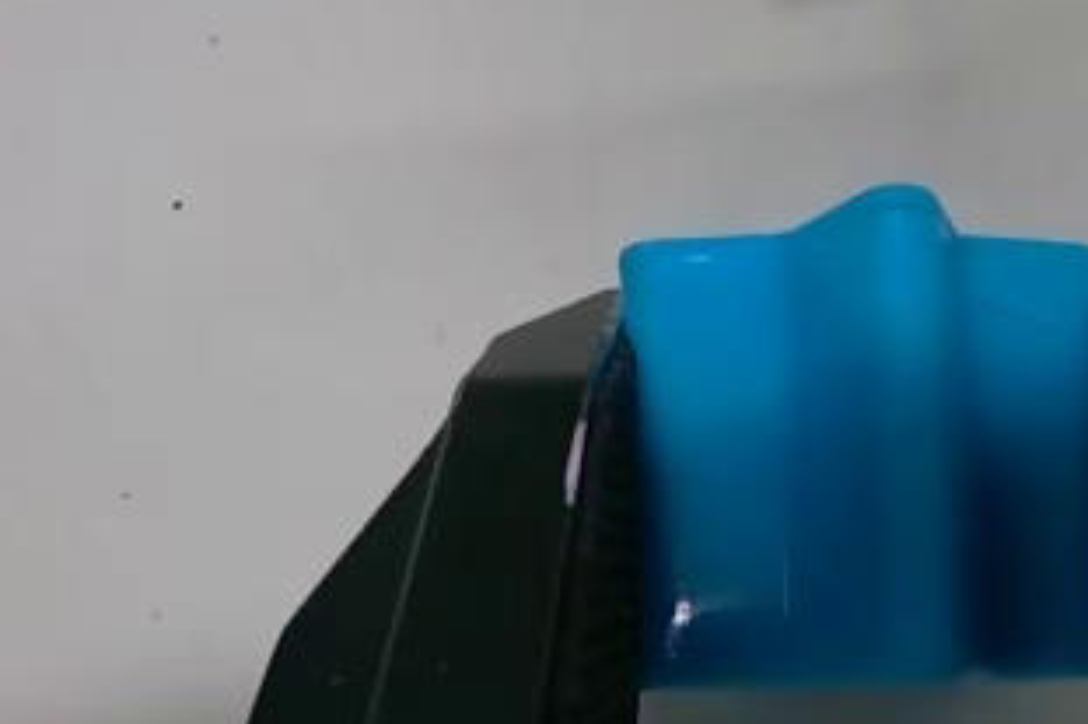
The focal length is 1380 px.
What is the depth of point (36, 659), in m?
0.101
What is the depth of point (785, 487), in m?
0.083
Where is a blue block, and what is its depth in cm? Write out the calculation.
Pixel: (876, 435)
Endpoints: (854, 199), (883, 684)
Size in pixels = √((883 - 854)² + (684 - 199)²) = 486 px
True size ≈ 2.9 cm
Distance from the camera = focal length · true size / size in pixels = 1380 · 2.9 / 486 = 8.2 cm
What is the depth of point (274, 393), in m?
0.109
